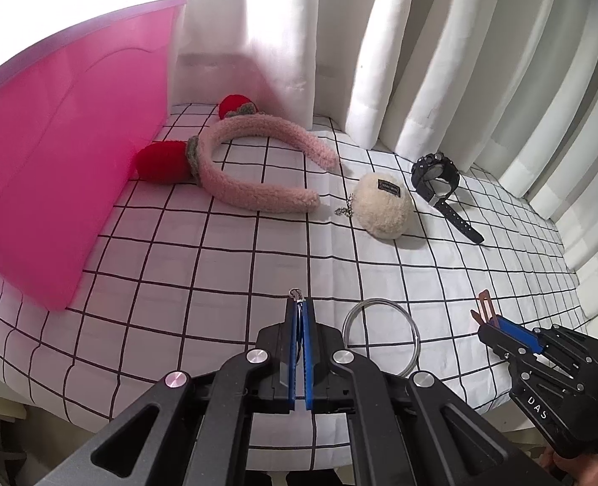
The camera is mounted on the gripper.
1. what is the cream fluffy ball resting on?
The cream fluffy ball is on the white cloth with the black grid pattern.
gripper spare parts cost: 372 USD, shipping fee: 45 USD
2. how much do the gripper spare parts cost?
372 USD
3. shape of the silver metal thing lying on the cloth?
a round ring
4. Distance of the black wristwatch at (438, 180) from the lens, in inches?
Approximately 14.3 in.
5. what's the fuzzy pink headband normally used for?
It's worn on the head to hold hair back or as a cute accessory.
